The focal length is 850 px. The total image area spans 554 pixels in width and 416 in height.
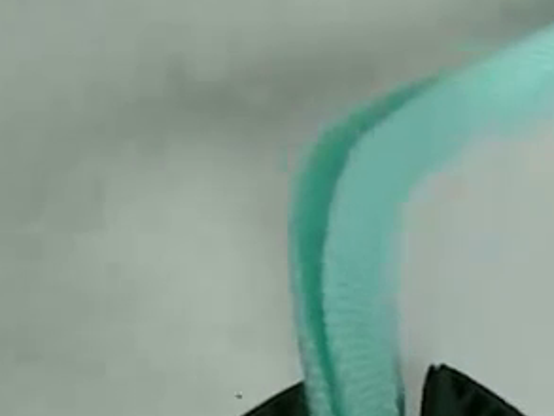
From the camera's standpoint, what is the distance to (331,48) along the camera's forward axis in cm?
18.9

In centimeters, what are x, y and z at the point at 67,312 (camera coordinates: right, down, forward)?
(-4.5, 2.3, 19.3)

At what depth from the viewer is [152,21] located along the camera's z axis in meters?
0.192

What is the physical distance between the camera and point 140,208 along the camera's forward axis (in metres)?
0.192

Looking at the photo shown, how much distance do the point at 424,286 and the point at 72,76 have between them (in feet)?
0.284

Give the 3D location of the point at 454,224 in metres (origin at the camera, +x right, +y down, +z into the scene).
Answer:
(0.039, 0.003, 0.187)

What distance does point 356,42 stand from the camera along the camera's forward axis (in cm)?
18.9

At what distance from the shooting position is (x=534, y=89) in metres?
0.163

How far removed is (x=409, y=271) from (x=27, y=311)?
82 mm

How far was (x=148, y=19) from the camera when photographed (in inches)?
7.56

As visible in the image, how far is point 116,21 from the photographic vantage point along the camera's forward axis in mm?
193

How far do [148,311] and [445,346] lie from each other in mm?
66

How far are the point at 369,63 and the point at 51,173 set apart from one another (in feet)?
0.234

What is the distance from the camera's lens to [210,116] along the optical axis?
7.52 inches

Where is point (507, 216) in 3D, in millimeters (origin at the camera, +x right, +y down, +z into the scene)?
(51, 1, 187)

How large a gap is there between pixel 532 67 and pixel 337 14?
0.157ft

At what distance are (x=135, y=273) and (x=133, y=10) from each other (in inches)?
2.17

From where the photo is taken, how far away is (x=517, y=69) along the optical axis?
0.157 metres
